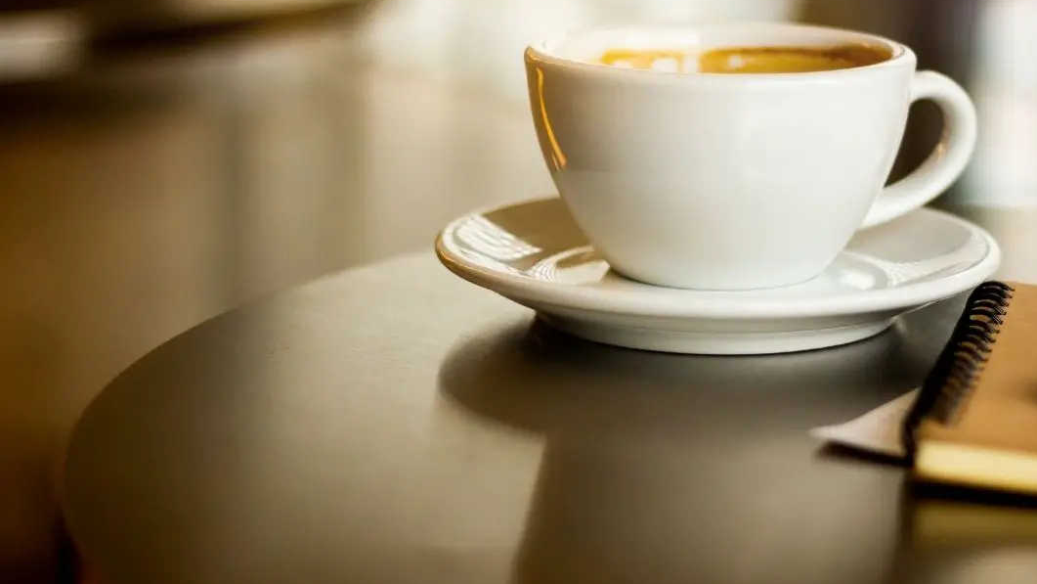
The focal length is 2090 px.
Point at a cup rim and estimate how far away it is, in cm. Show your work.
Position in the image: (725, 78)
Edge pixels: (528, 54), (915, 57)
Size in the image = sqrt((915 - 528)^2 + (57 - 54)^2) = 387 px
Actual size: about 10.4 cm
Depth = focal length * actual size / size in the image = 2090 * 10.4 / 387 = 56.2 cm
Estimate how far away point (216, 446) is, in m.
0.49
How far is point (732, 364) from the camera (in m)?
0.54
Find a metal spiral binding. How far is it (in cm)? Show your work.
Position in the image: (960, 358)
Edge pixels: (908, 455), (1004, 284)
Size in the image = sqrt((1004 - 908)^2 + (455 - 284)^2) = 196 px
Actual size: about 4.8 cm
Depth = focal length * actual size / size in the image = 2090 * 4.8 / 196 = 51.2 cm
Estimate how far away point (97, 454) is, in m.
0.49
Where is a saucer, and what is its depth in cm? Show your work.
Position in the image: (713, 320)
Edge pixels: (441, 259), (985, 278)
Size in the image = sqrt((985 - 441)^2 + (278 - 259)^2) = 544 px
Actual size: about 14.4 cm
Depth = focal length * actual size / size in the image = 2090 * 14.4 / 544 = 55.3 cm
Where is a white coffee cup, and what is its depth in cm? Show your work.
Position in the image: (733, 150)
Edge pixels: (540, 143), (972, 154)
Size in the image = sqrt((972 - 540)^2 + (154 - 143)^2) = 432 px
Actual size: about 11.3 cm
Depth = focal length * actual size / size in the image = 2090 * 11.3 / 432 = 54.7 cm
